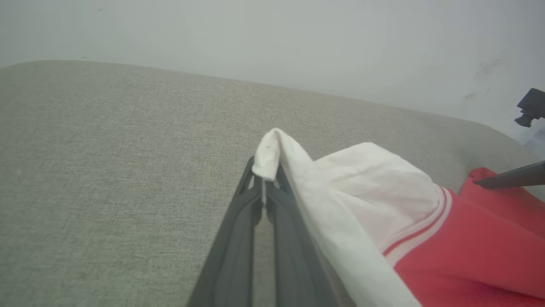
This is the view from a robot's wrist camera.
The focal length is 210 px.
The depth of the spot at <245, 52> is 0.51 metres.
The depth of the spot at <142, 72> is 0.32 metres.
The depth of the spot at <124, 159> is 0.19 metres.
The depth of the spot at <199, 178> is 0.19 metres.
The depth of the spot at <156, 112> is 0.25 metres.
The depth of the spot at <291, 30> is 0.49 metres.
